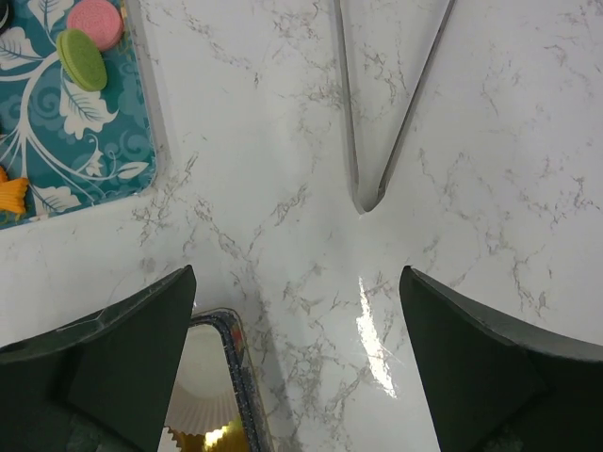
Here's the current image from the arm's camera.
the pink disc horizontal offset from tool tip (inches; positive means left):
6
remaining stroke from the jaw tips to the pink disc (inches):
10
